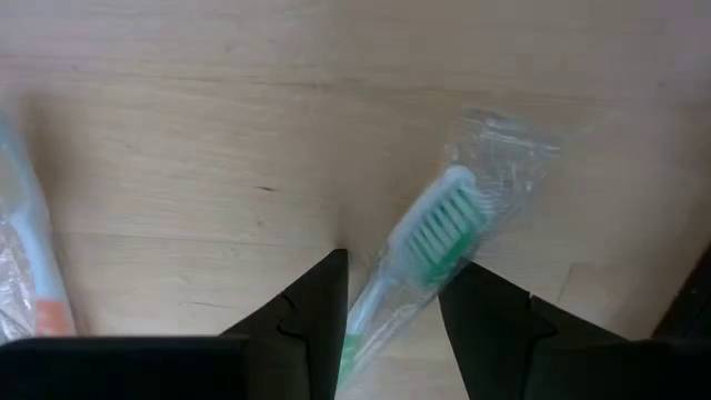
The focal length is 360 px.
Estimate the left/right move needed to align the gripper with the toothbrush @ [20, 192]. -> The side offset from the fingertips to the toothbrush @ [20, 192] works out to 9.0 centimeters left.
